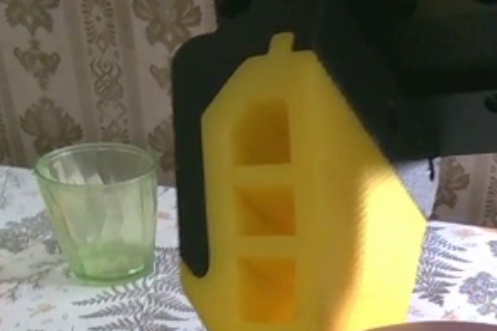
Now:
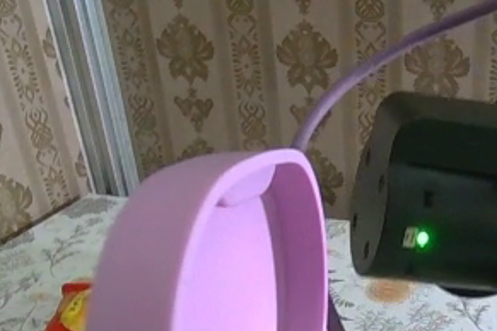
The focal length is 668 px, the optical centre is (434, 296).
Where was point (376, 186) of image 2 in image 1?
moved
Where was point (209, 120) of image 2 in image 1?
[56, 76]
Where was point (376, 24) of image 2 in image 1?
out of view
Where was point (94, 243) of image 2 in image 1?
out of view
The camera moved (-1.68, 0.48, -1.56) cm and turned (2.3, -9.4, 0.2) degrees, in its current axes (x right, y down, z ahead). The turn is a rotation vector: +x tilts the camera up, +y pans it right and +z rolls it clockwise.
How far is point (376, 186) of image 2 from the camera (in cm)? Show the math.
Match in image 1: it moved, so can't triangulate
Depth ≈ 24.4 cm
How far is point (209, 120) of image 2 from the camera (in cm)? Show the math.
Match in image 1: (56, 76)
Lens distortion: too large to triangulate
Depth ≈ 76.4 cm
